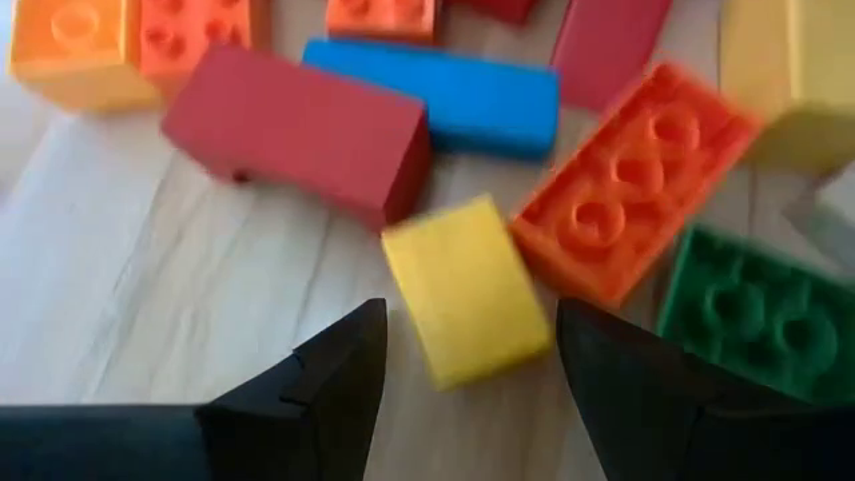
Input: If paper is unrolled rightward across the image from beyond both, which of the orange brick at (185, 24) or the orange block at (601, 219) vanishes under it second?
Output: the orange block
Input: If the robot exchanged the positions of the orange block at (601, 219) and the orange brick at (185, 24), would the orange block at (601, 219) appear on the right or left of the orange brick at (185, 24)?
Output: left
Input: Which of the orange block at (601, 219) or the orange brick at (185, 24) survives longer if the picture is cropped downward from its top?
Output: the orange block
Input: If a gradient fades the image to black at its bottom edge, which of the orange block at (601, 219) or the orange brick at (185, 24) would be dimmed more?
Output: the orange block
